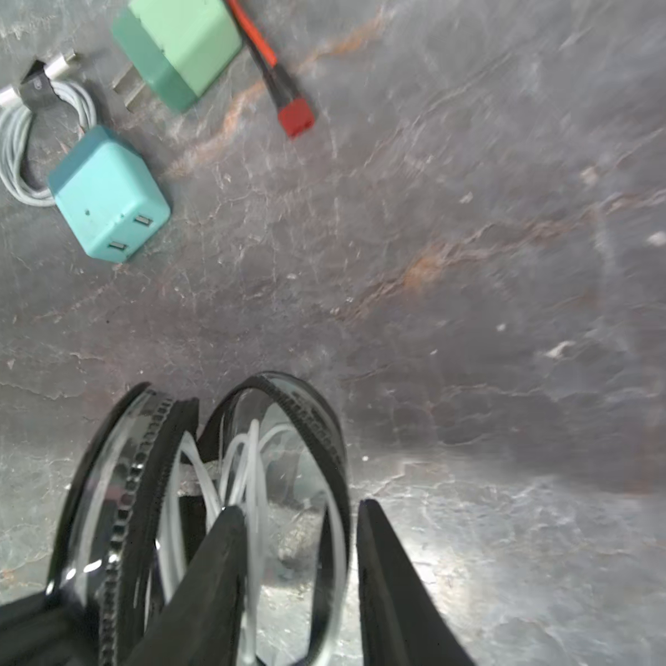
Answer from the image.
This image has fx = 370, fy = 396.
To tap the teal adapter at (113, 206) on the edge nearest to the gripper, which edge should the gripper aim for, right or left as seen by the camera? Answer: Right.
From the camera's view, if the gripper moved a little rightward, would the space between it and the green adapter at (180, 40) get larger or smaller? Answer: Larger.
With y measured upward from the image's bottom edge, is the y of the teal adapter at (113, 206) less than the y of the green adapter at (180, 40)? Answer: Yes.
